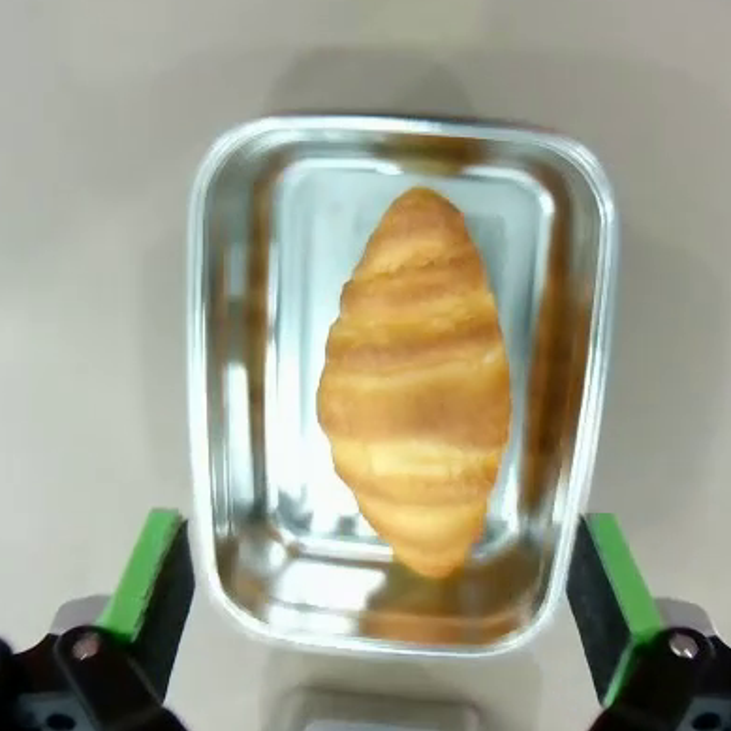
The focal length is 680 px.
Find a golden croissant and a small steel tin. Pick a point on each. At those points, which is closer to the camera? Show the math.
Golden croissant: pixel (416, 373), depth: about 21.6 cm
Small steel tin: pixel (290, 190), depth: about 24.8 cm
Compare the depths: 21.6 < 24.8
Answer: golden croissant
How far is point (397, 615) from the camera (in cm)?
24.3
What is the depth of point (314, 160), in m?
0.24
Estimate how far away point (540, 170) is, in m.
0.22
